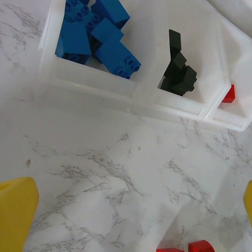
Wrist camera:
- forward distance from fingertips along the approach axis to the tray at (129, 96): 16.4 cm
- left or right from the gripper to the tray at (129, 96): left
